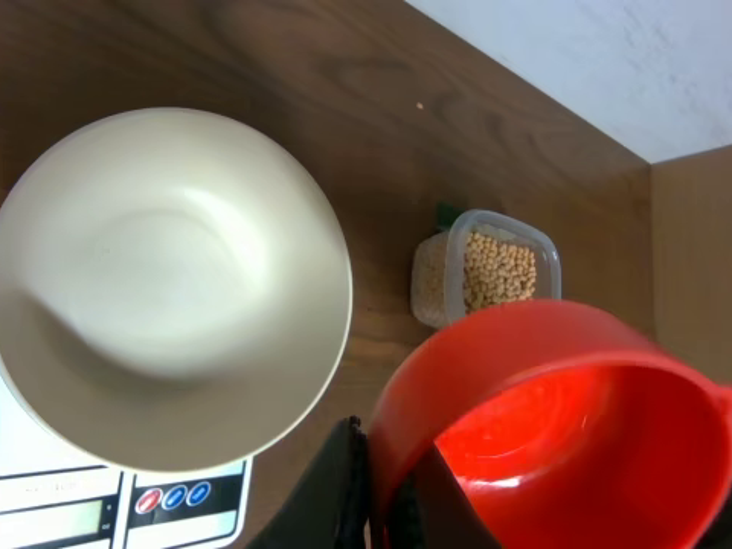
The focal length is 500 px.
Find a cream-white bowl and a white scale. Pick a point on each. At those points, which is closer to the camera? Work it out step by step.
Cream-white bowl: pixel (168, 282), depth ≈ 28.0 cm
White scale: pixel (38, 497), depth ≈ 24.8 cm
Comparison: 24.8 < 28.0
Answer: white scale
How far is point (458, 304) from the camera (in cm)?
39.4
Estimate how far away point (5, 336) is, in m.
0.185
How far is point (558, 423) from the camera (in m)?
0.131
